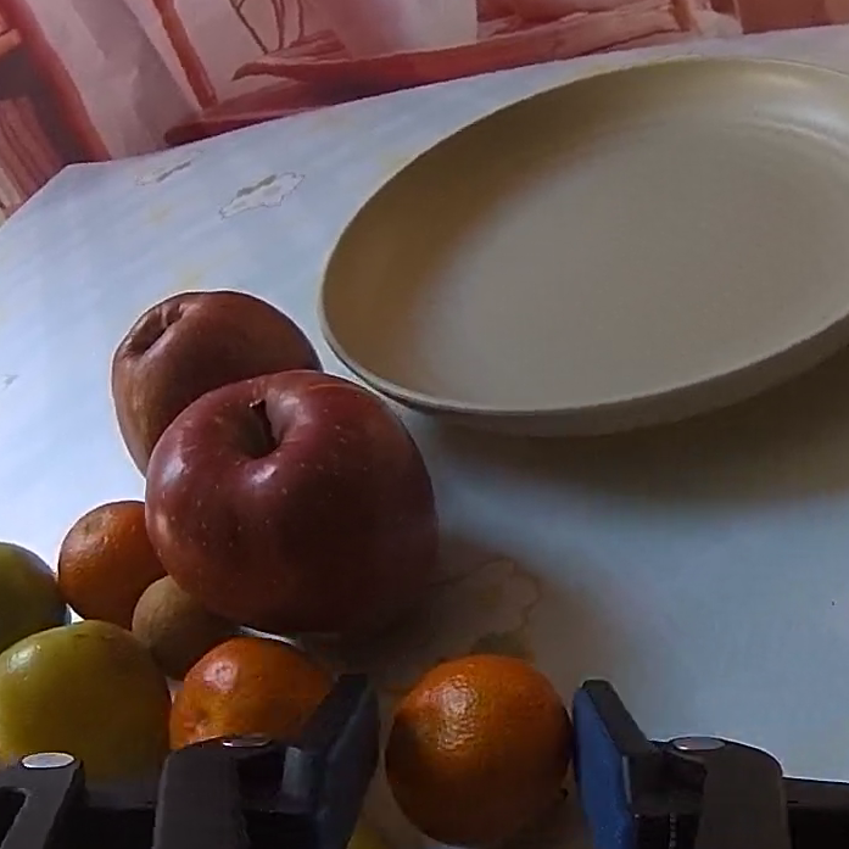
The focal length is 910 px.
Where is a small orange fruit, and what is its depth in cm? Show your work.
Location: (478, 746)
Edges: (454, 844), (503, 655)
Span in the image = √((503 - 454)² + (844 - 655)²) = 195 px
Real span ≈ 3.0 cm
Depth = focal length × real span / span in the image = 910 × 3.0 / 195 = 14.0 cm
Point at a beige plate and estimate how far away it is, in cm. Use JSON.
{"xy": [640, 245], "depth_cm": 28.0}
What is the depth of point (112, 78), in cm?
66.0
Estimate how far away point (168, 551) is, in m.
0.188
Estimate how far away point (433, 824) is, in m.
0.133
